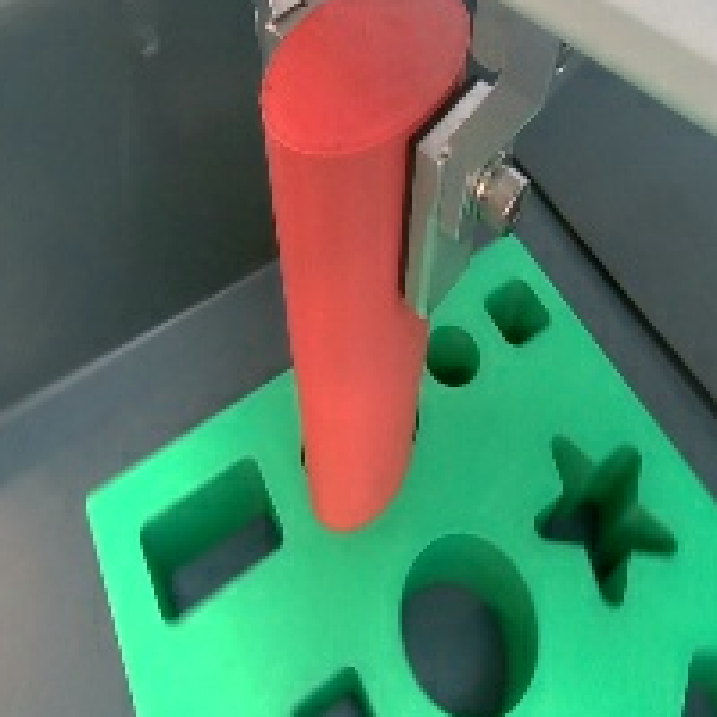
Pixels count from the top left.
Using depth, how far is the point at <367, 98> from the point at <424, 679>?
About 206 millimetres
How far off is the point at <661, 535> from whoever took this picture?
About 238 millimetres
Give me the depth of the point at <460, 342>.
About 279 millimetres
